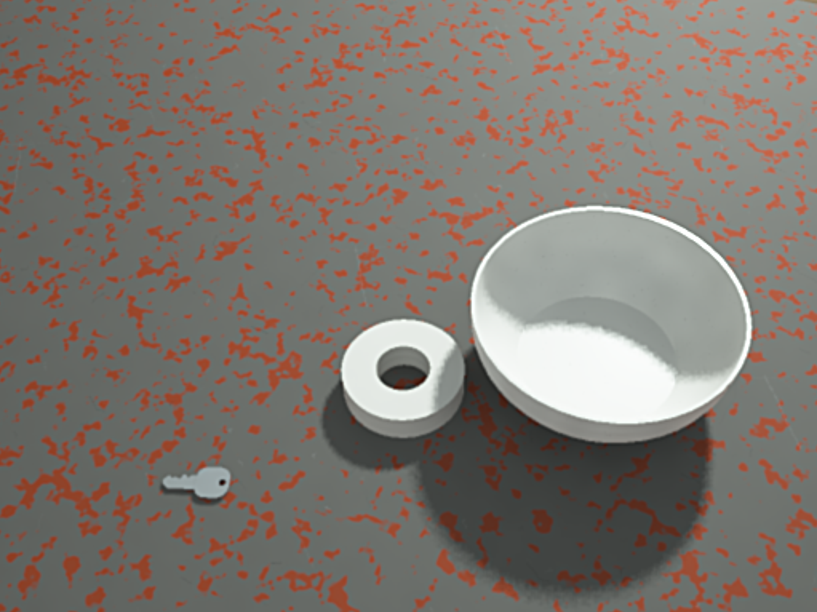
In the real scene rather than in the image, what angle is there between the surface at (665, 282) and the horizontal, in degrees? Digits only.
51
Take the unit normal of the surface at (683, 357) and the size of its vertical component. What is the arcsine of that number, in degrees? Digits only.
57
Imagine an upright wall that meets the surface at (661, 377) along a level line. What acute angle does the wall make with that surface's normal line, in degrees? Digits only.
0
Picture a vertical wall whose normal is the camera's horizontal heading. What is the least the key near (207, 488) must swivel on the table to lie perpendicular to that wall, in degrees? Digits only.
85
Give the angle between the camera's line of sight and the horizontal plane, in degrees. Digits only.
51
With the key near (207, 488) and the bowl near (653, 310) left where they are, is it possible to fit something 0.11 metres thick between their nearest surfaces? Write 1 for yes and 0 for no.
1
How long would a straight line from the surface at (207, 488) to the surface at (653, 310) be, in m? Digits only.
0.29
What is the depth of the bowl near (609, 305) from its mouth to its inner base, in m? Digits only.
0.05
